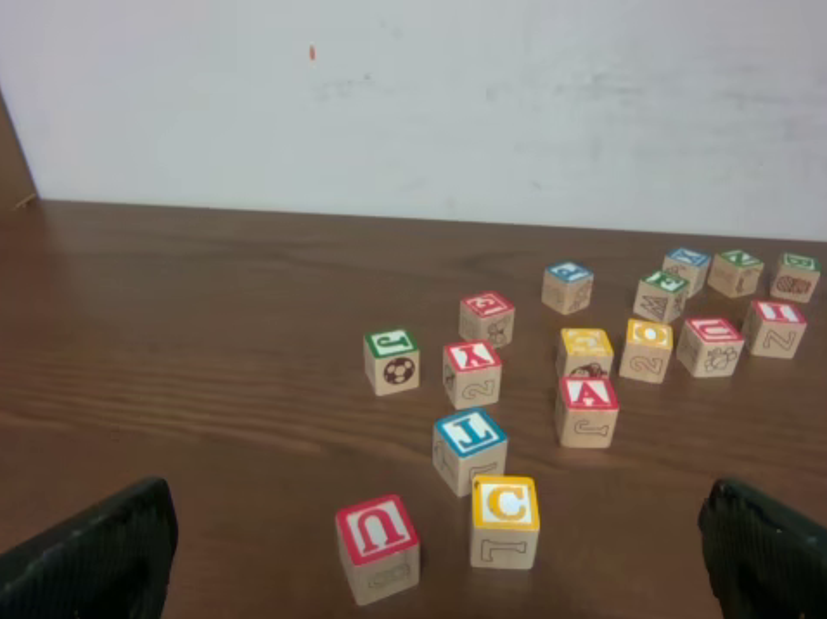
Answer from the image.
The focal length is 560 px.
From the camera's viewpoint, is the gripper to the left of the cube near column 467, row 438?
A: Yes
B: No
A
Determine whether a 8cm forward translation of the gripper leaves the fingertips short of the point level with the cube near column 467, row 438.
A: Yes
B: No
A
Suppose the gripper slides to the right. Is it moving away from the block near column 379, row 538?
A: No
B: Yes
B
